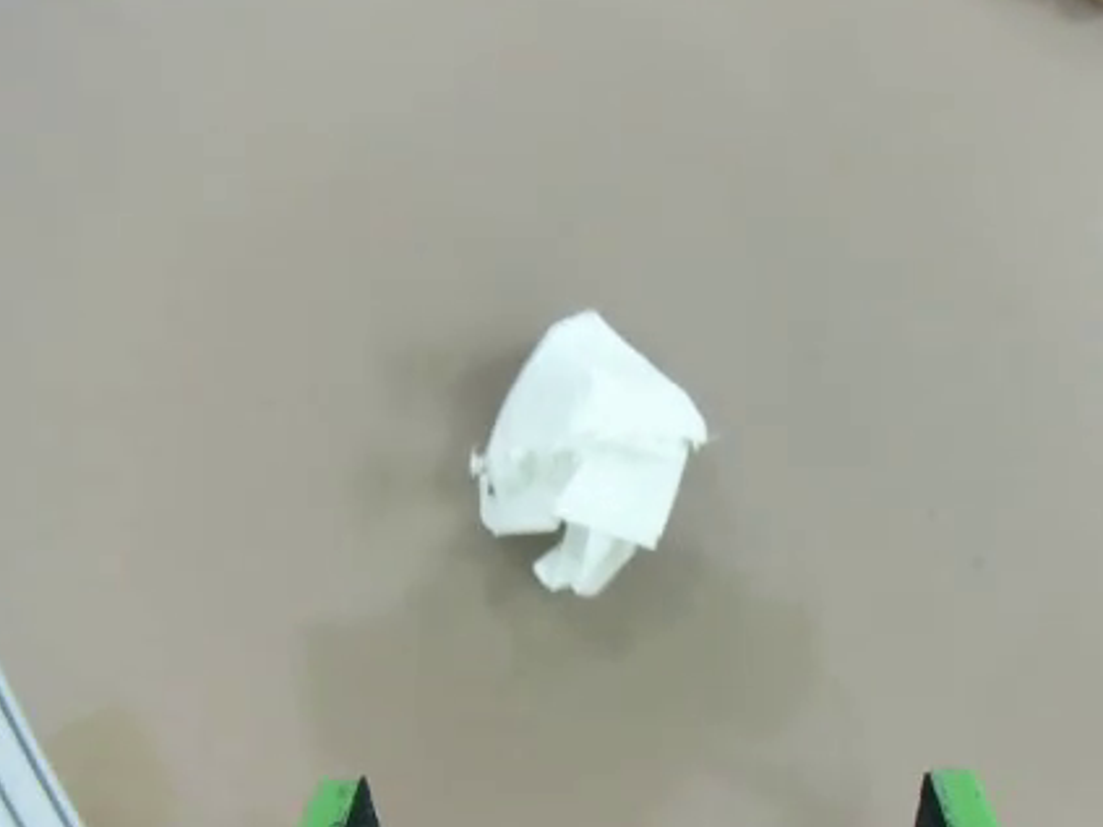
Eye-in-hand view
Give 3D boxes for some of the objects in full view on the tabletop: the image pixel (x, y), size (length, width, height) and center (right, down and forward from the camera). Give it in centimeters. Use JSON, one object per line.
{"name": "crumpled white paper", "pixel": [590, 442], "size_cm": [6.8, 5.9, 3.6], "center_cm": [0.9, 1.4, 27.9]}

